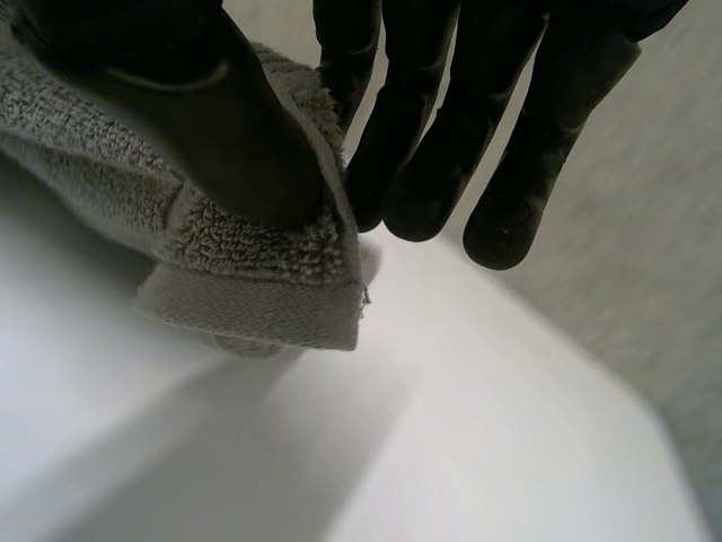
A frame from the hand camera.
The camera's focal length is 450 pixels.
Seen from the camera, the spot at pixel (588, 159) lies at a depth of 23.1 in.
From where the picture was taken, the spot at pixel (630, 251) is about 23.2 in away.
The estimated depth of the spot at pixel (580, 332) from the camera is 25.0 in.
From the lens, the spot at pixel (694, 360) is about 23.0 in away.
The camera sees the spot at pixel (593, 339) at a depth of 24.8 in.
